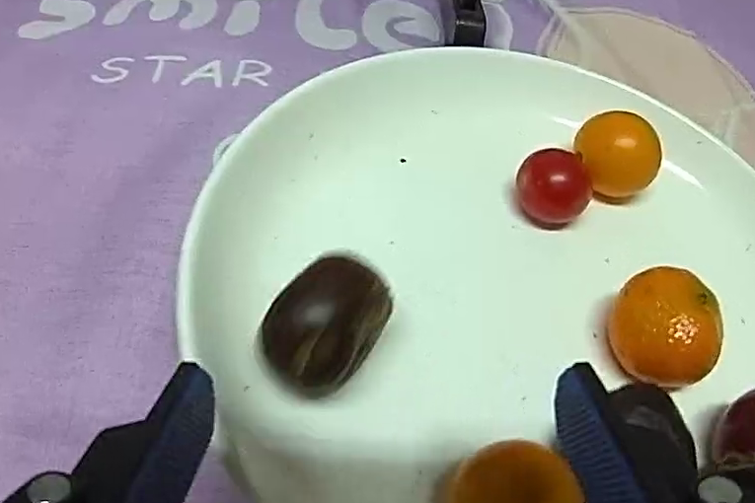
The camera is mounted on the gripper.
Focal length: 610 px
If you stuck a marker halfway between the blurred dark fruit near <326, 324> and the small red tomato near <553, 186>, which side of the marker would the blurred dark fruit near <326, 324> be on, left or right? left
If you cropped inward from the left edge of this photo, which would be cut off first, the blurred dark fruit near <326, 324> or the small red tomato near <553, 186>? the blurred dark fruit
